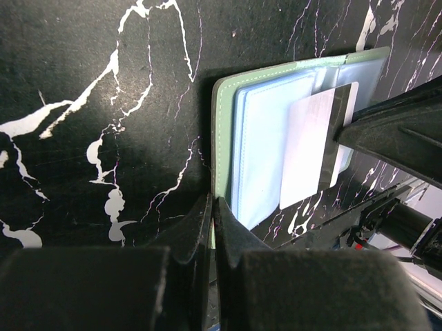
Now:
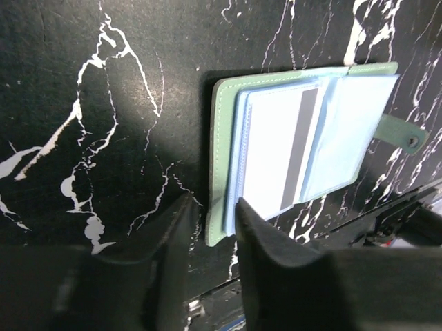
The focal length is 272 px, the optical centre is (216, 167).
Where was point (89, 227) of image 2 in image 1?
[110, 201]
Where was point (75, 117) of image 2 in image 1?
[111, 71]
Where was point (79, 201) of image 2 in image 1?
[103, 170]
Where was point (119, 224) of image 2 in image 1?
[140, 200]
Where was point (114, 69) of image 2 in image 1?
[156, 22]
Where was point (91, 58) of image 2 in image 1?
[135, 4]
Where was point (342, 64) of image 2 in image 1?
[353, 50]
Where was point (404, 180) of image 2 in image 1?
[387, 176]
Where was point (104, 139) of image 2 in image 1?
[137, 101]
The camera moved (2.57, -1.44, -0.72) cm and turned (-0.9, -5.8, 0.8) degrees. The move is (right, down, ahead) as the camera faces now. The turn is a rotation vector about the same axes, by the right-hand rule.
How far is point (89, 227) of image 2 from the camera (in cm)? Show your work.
Match in image 1: (110, 201)
Lens distortion: small
With the camera's turn undone = (110, 201) rotated by (0.9, 5.8, -0.8) degrees = (141, 197)
Parallax in x = 141 - 89 = 52 px
Pixels from centre = 141 - 216 = -75 px
Depth = (focal length * move right - pixels from centre * move ahead) / parallax = (272 * 2.57 - (-75) * (-0.72)) / 52 = (699.04 - 54) / 52 = 645.04 / 52 = 12.4 cm
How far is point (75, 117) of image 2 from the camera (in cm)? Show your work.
Match in image 1: (111, 71)
Lens distortion: small
With the camera's turn undone = (111, 71) rotated by (0.9, 5.8, -0.8) degrees = (140, 71)
Parallax in x = 140 - 75 = 65 px
Pixels from centre = 140 - 216 = -76 px
Depth = (focal length * move right - pixels from centre * move ahead) / parallax = (272 * 2.57 - (-76) * (-0.72)) / 65 = (699.04 - 54.72) / 65 = 644.32 / 65 = 9.9 cm
